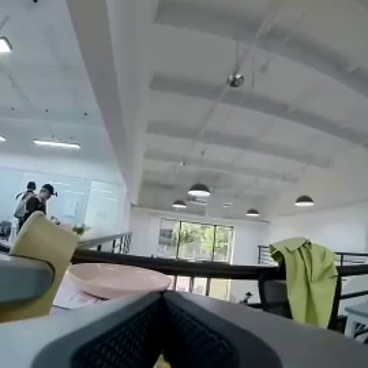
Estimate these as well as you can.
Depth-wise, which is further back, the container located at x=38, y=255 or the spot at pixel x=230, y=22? spot at pixel x=230, y=22
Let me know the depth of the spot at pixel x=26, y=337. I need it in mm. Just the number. 49
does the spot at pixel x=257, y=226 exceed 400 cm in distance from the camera yes
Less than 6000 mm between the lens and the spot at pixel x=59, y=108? yes
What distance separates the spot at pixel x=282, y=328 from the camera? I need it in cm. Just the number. 6.6
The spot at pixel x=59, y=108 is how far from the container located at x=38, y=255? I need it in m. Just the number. 4.705
